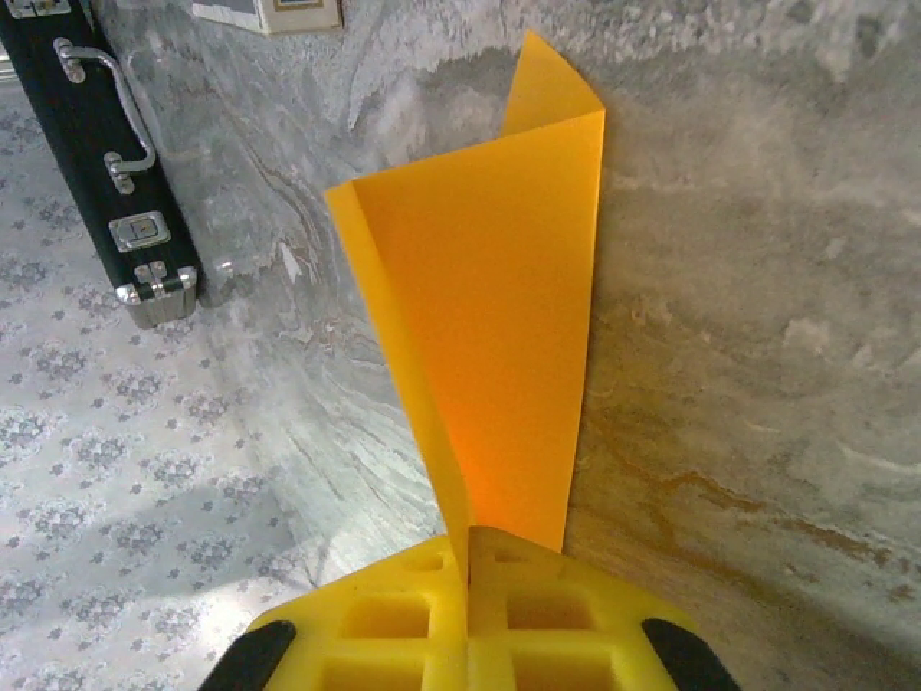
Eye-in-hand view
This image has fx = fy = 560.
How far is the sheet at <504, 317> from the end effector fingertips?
1.6 inches.

